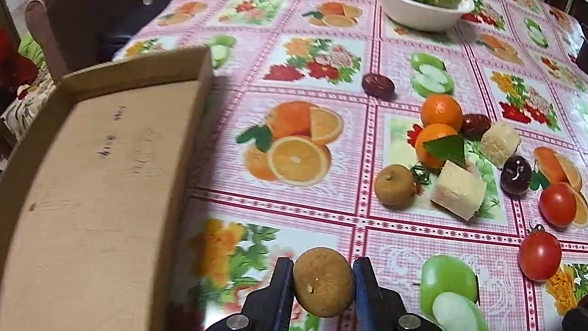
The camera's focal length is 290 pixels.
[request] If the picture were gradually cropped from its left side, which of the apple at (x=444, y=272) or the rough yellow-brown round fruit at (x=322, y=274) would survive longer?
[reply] the apple
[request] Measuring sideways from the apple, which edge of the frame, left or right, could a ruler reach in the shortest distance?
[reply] right
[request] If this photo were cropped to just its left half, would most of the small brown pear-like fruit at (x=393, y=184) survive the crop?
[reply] no
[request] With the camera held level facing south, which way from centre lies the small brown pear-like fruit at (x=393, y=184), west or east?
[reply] west
